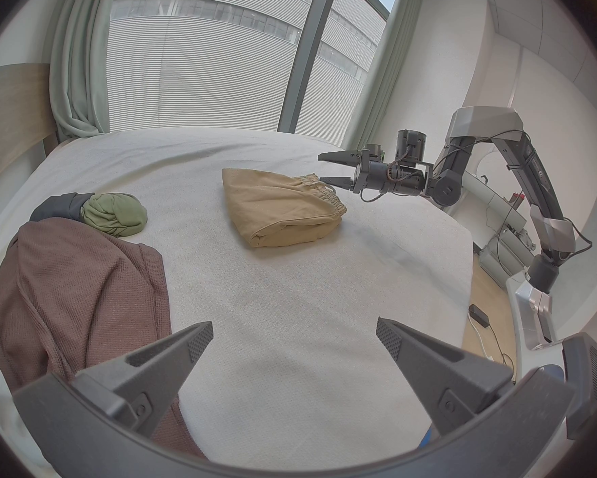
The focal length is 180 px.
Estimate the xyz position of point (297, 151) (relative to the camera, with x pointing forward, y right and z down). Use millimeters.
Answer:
(838, -4, -444)

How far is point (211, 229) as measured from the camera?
0.288m

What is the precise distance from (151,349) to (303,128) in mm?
1702

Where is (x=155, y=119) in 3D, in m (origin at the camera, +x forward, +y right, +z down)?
(0.745, -0.873, -0.732)

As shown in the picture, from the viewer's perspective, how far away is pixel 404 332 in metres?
0.065

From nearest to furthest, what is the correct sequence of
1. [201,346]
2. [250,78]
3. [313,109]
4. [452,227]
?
[201,346] < [452,227] < [250,78] < [313,109]

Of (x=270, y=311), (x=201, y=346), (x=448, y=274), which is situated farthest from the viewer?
(x=448, y=274)

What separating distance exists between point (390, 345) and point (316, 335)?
15.5cm

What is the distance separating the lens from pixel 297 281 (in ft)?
0.871

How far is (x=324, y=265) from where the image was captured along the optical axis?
30.5 cm

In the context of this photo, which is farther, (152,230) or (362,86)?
(362,86)

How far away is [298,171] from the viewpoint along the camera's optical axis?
603 mm

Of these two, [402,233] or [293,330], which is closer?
[293,330]

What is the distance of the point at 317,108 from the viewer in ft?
4.345

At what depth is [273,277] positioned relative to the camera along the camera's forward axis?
25.7 cm

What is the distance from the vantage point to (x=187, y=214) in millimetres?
295

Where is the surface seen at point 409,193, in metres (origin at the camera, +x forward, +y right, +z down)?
(0.321, 0.229, -0.093)

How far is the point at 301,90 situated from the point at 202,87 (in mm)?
733

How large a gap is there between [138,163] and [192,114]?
817 mm

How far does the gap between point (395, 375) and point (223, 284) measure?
0.869ft

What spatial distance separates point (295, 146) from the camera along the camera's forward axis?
0.924 metres

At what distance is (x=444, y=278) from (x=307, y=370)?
1.415ft

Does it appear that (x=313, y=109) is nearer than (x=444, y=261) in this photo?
No
